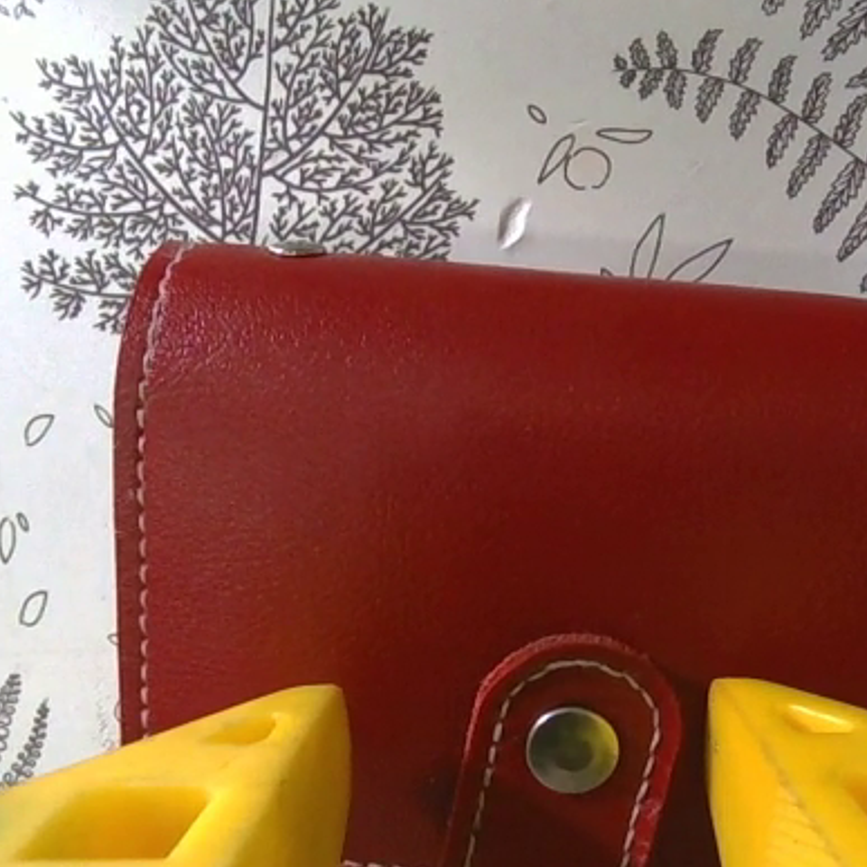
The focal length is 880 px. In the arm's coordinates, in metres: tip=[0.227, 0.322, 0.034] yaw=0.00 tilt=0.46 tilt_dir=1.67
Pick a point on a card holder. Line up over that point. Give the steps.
Card holder: pixel (601, 485)
Spot straight below the gripper: (528, 724)
Gap right in the picture ~ 0.008 m
Gap up in the picture ~ 0.026 m
Picture right, in the arm's axes = (cos(yaw), sin(yaw)) = (cos(0.00), sin(0.00)) = (1.000, 0.000)
Picture up, in the arm's axes = (-sin(yaw), cos(yaw)) = (0.000, 1.000)
Move = gap right * picture right + gap up * picture up = 0.008 * (1.000, 0.000) + 0.026 * (0.000, 1.000) = (0.008, 0.026) m
Target = tip + move = (0.227, 0.322) + (0.008, 0.026) = (0.235, 0.348) m
Length of the move = sqrt(0.008**2 + 0.026**2) = 0.027 m
Lined up before moving (within 0.02 m)? 0.027 >= 0.02, so no
